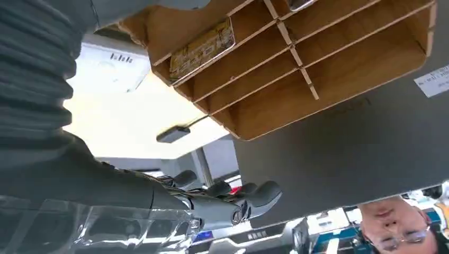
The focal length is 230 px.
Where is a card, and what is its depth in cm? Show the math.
Position in the image: (203, 48)
Edges: (169, 72), (233, 30)
Size in pixels = sqrt((233 - 169)**2 + (72 - 30)**2) = 77 px
True size ~ 5.5 cm
Distance = focal length * true size / size in pixels = 230 * 5.5 / 77 = 16.4 cm
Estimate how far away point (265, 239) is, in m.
5.89
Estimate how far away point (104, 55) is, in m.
0.23
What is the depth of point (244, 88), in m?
0.23
